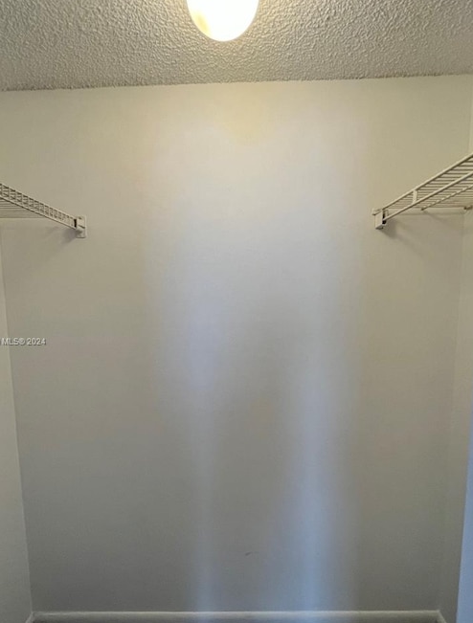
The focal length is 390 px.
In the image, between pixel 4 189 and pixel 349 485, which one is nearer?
pixel 4 189

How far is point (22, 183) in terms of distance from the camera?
1.63 metres

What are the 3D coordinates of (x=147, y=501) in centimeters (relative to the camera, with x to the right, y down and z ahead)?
(-40, 85, 170)

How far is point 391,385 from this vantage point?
1676 mm

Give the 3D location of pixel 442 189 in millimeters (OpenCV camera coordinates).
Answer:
(608, -354, 1209)

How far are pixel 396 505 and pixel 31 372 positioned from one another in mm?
1710

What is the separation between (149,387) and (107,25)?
1.27 meters

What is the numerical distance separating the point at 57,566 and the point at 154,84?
2110 mm

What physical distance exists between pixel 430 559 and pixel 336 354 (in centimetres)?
106

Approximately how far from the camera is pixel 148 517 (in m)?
1.70

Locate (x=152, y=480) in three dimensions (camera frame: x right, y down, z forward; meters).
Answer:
(-0.37, 0.75, 1.69)

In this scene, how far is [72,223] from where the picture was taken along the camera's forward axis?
1.58 meters

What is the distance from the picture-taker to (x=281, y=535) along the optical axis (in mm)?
1699

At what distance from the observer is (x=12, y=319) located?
1659mm

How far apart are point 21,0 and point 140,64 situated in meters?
0.40

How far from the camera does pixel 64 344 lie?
5.45ft

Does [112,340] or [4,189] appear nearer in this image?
[4,189]

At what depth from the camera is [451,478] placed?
5.50 ft

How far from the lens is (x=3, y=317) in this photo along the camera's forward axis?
1.64 metres

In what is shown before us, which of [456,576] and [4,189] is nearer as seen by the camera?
[4,189]

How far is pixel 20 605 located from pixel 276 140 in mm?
2270
